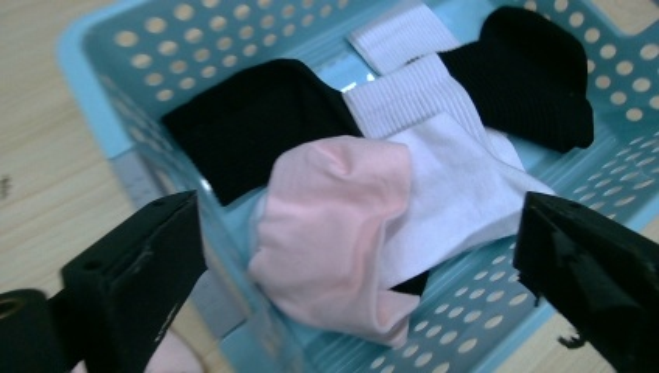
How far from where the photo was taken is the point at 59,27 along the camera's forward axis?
23.4 cm

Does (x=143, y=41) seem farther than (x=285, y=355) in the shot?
Yes

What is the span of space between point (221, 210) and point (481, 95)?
0.583 ft

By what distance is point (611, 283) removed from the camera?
6.3 cm

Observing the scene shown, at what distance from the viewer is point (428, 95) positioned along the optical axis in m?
0.214

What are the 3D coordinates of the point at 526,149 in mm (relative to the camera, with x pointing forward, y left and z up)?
(235, -137, 26)

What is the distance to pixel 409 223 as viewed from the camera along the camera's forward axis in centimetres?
19.7

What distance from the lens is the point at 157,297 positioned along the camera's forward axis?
71mm

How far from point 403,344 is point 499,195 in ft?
0.328

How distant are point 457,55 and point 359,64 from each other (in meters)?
0.067

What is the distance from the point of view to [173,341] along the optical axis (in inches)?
7.40

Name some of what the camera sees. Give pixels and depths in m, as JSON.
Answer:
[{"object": "pink sock", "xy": [334, 233], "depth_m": 0.180}]

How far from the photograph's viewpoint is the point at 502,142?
219 millimetres

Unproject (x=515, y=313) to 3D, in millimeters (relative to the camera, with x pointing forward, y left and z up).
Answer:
(134, -74, -51)

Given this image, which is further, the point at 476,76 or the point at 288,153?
the point at 476,76

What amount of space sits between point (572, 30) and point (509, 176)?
12.8cm

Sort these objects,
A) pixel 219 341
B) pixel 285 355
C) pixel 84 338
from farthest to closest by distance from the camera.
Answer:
pixel 285 355, pixel 219 341, pixel 84 338

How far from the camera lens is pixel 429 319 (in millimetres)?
182
